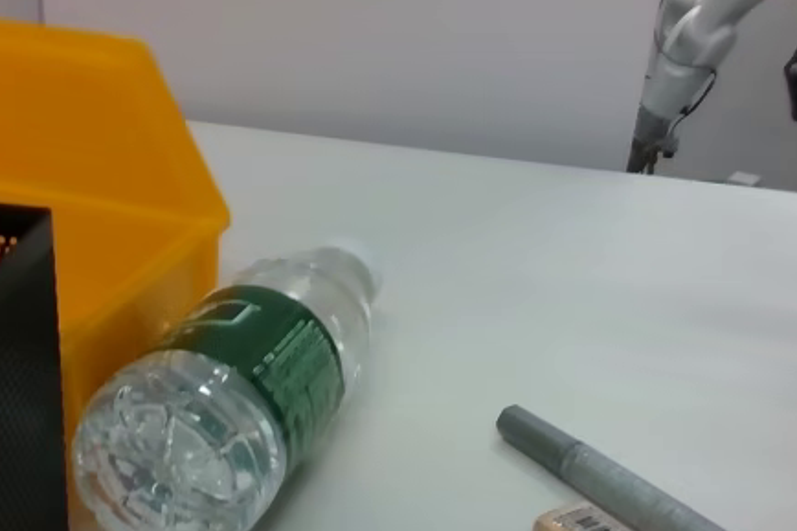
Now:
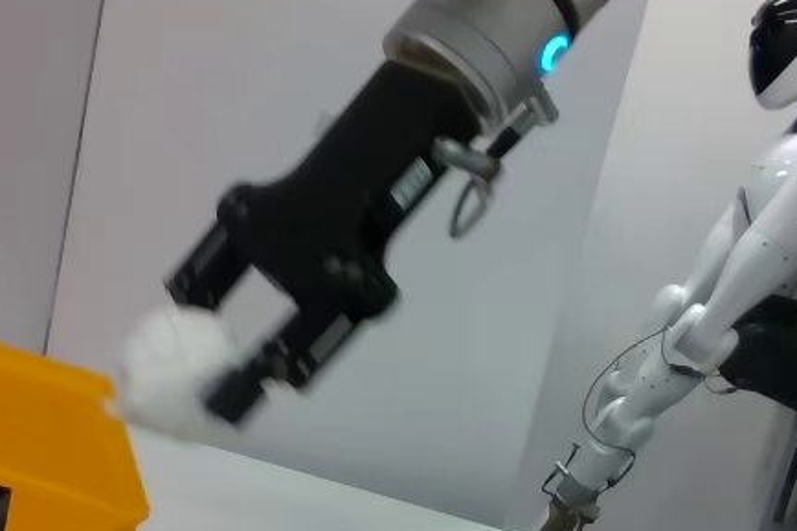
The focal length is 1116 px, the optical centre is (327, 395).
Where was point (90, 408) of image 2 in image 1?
[126, 88]
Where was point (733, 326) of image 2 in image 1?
out of view
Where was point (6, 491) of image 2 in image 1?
[44, 213]
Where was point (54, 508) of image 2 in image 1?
[107, 230]
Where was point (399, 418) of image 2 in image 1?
[487, 57]
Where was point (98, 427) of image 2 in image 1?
[141, 112]
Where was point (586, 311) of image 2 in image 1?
out of view
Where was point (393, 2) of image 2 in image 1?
out of view
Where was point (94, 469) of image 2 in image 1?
[148, 171]
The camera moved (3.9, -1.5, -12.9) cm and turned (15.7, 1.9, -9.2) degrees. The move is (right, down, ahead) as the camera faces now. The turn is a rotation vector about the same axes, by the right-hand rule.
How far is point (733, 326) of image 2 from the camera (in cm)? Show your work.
Match in image 1: out of view, so can't triangulate
Depth ≈ 195.4 cm
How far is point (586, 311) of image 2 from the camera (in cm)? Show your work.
Match in image 1: out of view, so can't triangulate
Depth ≈ 249.8 cm
